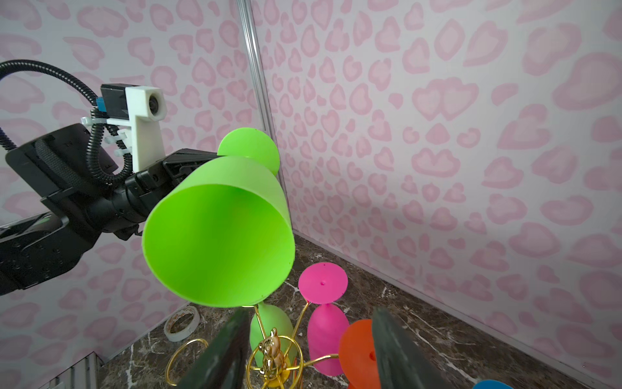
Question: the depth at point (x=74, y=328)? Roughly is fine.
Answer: 59 centimetres.

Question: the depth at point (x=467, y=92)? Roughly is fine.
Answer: 42 centimetres.

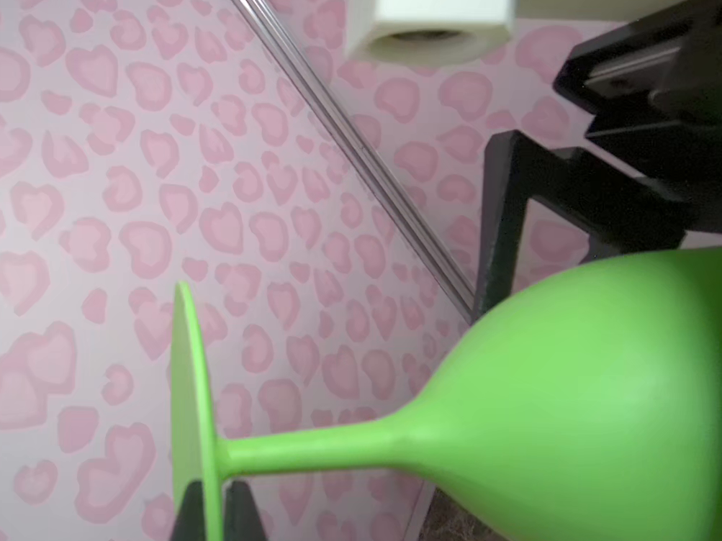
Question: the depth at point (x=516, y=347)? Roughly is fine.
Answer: 13 centimetres.

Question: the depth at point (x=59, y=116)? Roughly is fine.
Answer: 51 centimetres.

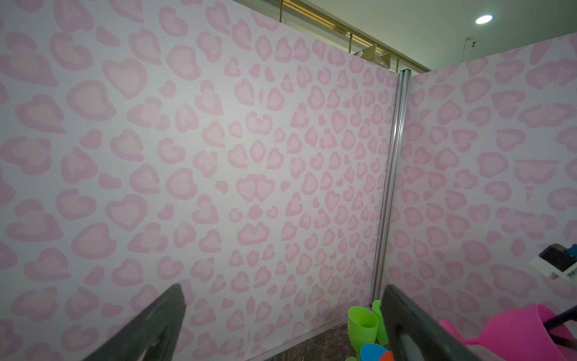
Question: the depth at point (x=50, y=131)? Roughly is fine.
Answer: 37 centimetres.

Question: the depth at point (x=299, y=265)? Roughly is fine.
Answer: 70 centimetres.

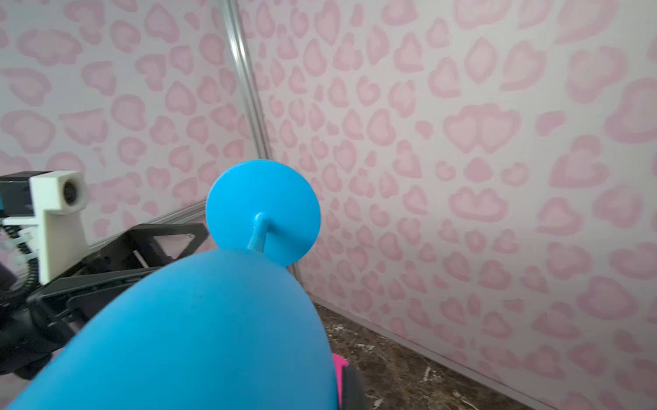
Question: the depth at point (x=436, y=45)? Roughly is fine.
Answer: 51 centimetres.

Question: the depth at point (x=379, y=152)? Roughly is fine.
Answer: 65 centimetres.

